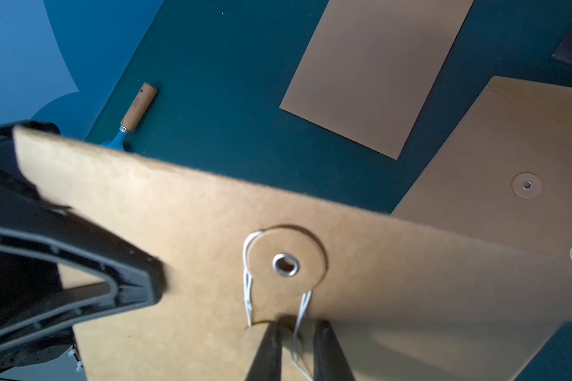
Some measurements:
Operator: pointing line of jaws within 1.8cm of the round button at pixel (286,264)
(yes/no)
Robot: no
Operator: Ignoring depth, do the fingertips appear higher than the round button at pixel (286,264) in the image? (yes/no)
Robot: no
